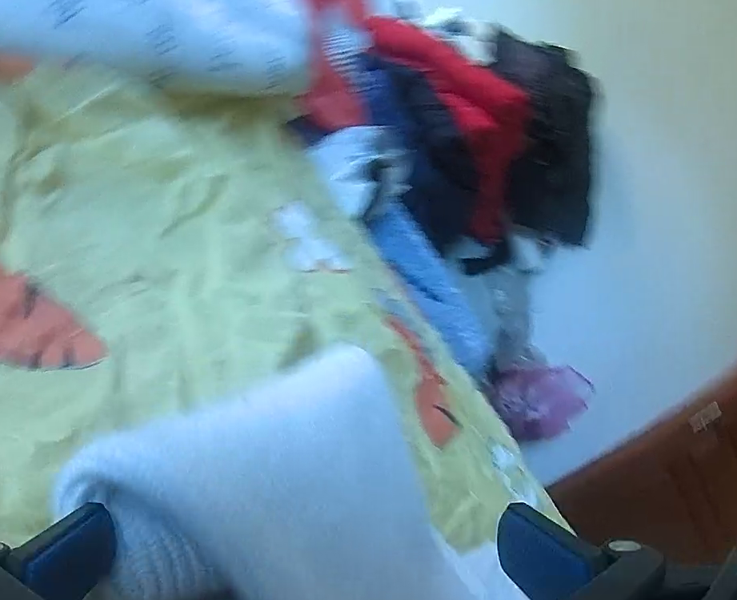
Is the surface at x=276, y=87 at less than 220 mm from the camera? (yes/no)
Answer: no
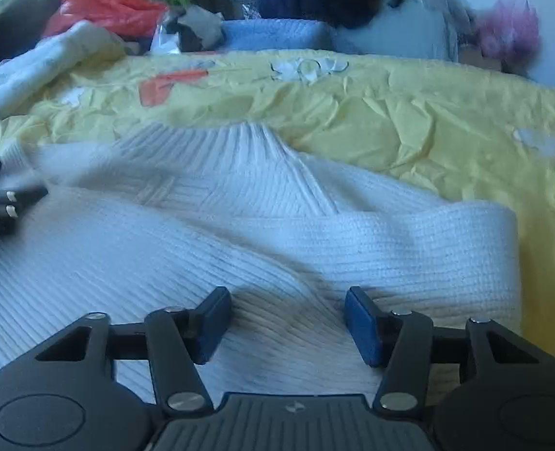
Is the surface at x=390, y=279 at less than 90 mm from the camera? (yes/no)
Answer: no
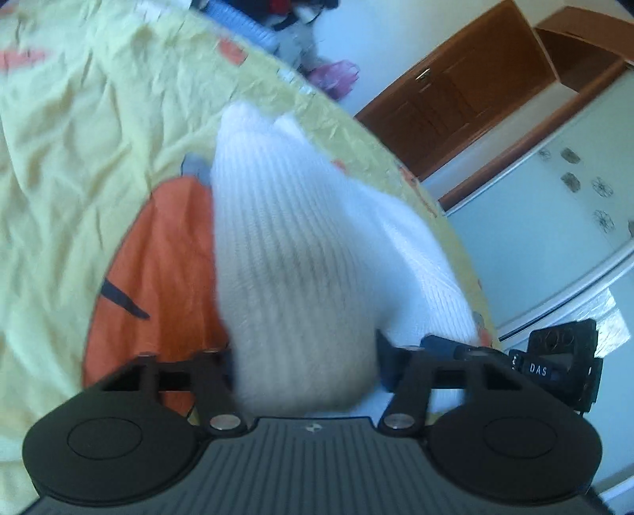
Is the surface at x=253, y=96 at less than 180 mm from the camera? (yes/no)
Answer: no
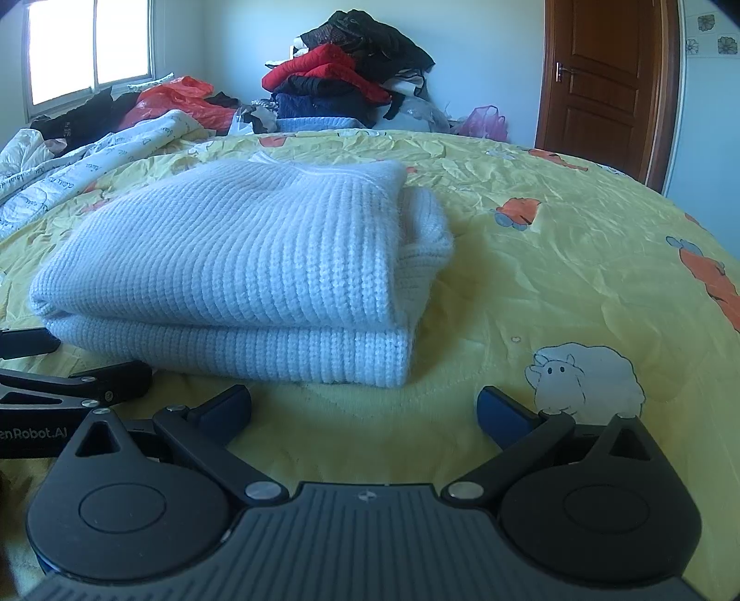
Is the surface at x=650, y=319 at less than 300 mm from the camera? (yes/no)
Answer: yes
